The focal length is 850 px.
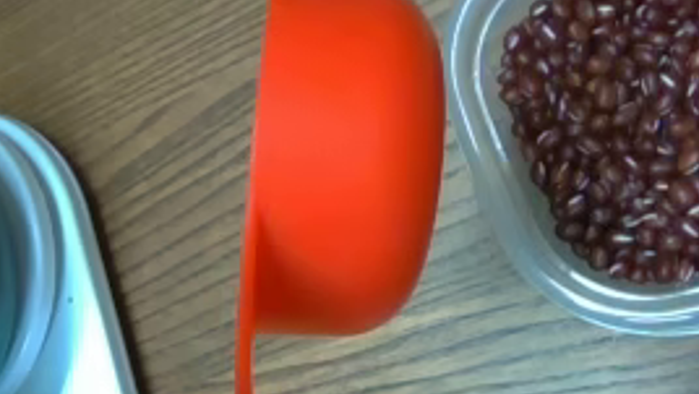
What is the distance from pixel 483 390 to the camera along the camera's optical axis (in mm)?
305

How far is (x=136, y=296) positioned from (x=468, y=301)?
145mm

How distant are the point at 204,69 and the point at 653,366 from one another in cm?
20.8

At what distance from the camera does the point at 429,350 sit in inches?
12.35

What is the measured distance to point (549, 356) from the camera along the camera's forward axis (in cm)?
29.8

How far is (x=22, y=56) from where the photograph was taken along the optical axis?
15.82 inches

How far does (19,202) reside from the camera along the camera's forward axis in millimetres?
341

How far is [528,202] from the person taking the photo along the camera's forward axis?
9.36 inches

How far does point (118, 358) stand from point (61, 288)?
0.039 metres

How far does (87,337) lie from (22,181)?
71 mm

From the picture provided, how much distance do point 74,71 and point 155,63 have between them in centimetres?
4.7

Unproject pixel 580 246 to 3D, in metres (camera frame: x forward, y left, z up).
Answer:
(0.248, -0.065, -0.014)

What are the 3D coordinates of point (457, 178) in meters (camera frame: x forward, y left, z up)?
(0.315, -0.039, 0.007)

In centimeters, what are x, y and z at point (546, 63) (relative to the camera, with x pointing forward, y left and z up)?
(25.4, -5.7, 3.9)

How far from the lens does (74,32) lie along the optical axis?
0.390m

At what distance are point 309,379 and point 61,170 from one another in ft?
0.463

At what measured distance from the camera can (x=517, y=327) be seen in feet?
0.992

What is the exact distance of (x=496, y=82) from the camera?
0.834 feet
